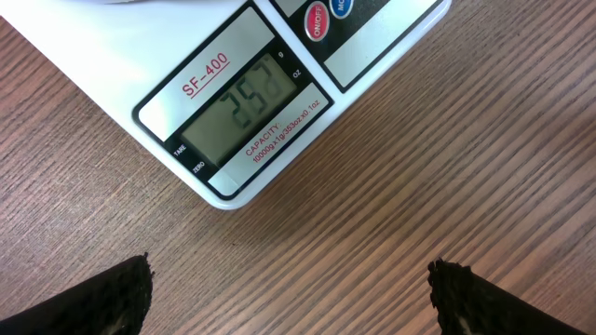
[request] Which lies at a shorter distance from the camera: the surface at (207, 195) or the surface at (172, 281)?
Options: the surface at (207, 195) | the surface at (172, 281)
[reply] the surface at (207, 195)
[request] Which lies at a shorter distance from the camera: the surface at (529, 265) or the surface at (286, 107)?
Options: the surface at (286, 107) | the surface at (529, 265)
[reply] the surface at (286, 107)
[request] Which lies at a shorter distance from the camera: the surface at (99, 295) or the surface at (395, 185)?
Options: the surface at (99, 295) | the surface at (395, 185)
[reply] the surface at (99, 295)
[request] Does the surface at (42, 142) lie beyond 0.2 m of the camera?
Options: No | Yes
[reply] No
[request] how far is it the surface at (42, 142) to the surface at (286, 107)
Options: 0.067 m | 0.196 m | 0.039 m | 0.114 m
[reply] 0.114 m
